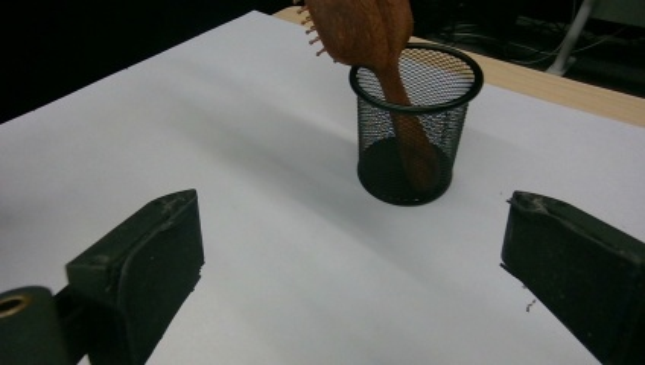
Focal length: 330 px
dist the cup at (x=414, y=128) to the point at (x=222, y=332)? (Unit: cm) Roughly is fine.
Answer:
18
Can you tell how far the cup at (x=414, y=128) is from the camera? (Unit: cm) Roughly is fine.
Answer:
21
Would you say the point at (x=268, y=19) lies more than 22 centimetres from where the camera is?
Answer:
Yes
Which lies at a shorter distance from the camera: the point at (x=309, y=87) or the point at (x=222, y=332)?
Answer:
point at (x=222, y=332)
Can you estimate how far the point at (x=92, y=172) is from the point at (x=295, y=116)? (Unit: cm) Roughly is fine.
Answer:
22
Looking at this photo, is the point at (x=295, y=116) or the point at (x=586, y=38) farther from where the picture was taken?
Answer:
point at (x=586, y=38)
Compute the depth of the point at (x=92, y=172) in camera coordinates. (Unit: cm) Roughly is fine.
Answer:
33
